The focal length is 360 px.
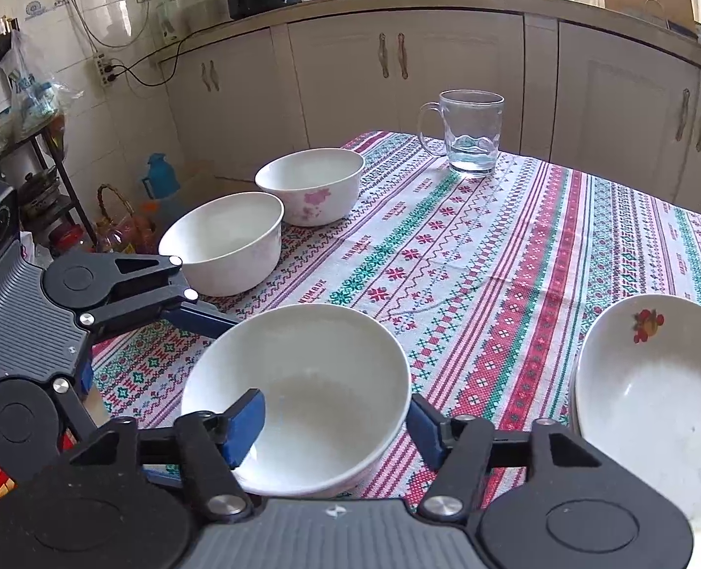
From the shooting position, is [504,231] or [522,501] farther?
[504,231]

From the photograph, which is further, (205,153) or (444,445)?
(205,153)

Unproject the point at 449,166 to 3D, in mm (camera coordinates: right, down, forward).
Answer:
(130, -156, 455)

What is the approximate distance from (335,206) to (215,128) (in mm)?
1456

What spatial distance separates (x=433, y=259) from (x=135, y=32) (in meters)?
1.84

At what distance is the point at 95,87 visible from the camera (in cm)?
117.3

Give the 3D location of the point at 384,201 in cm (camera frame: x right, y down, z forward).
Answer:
(3.8, -9.1, 39.4)

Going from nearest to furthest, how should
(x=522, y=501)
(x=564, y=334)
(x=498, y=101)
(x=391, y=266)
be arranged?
1. (x=522, y=501)
2. (x=564, y=334)
3. (x=391, y=266)
4. (x=498, y=101)

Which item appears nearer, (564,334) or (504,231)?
(564,334)

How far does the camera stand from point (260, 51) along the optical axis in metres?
1.12

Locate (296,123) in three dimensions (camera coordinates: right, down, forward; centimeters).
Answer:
(-19.3, -60.2, 126.8)

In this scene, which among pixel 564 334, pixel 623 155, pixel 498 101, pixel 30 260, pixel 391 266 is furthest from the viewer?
pixel 30 260

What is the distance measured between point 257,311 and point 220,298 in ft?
0.15

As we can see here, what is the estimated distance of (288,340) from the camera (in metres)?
0.18

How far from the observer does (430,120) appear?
992 mm

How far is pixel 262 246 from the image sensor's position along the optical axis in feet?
0.89

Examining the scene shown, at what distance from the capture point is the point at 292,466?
0.495 feet

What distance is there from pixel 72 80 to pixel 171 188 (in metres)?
0.75

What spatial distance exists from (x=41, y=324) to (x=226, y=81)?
4.875 feet

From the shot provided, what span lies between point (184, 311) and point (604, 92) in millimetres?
988

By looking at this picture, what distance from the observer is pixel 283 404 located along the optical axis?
17.1cm

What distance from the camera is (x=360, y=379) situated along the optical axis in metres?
0.16

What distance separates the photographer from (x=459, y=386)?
0.21 metres
